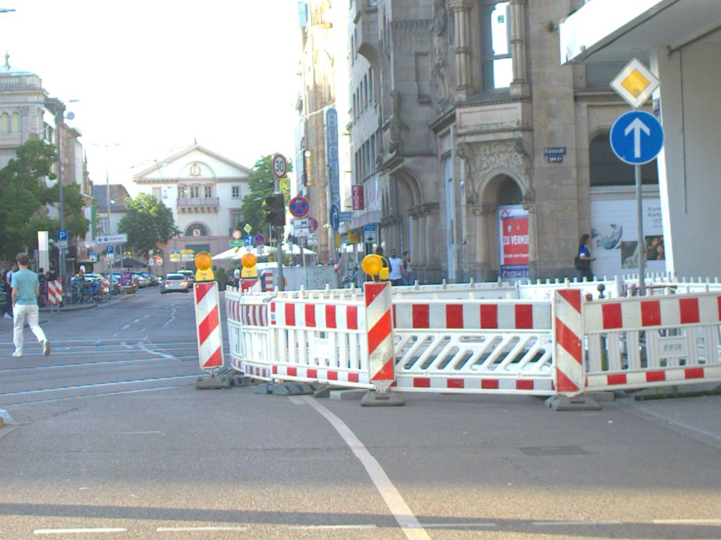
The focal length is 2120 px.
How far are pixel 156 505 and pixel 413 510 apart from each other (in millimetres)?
1585

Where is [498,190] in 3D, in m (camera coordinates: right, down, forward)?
(3.41, -1.96, 52.74)

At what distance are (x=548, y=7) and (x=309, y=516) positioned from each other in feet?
132

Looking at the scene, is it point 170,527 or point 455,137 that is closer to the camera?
point 170,527

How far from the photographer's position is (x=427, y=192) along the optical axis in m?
68.3

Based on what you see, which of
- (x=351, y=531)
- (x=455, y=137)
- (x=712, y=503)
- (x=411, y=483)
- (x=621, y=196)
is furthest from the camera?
(x=455, y=137)

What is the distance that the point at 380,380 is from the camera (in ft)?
73.6

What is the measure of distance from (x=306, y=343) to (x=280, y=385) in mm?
598

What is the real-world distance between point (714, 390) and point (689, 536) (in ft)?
36.5

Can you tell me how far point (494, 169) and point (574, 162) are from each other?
2.23m

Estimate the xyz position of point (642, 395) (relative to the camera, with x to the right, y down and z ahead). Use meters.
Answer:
(2.92, 1.30, 22.09)

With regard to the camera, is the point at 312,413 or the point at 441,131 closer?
the point at 312,413

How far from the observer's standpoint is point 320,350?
23305mm

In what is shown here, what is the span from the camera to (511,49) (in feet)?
174

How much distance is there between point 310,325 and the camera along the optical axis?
918 inches

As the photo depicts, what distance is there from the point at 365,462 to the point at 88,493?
2.68 meters

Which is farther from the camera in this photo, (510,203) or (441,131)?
(441,131)

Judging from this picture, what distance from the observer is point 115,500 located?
43.1 ft

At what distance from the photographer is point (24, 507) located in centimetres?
1296

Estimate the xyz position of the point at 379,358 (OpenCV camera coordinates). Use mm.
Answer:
(204, 936, 22364)

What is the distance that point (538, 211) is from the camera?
52695 mm

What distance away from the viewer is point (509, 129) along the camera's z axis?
51928mm

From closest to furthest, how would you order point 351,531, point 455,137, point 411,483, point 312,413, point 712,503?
point 351,531 → point 712,503 → point 411,483 → point 312,413 → point 455,137
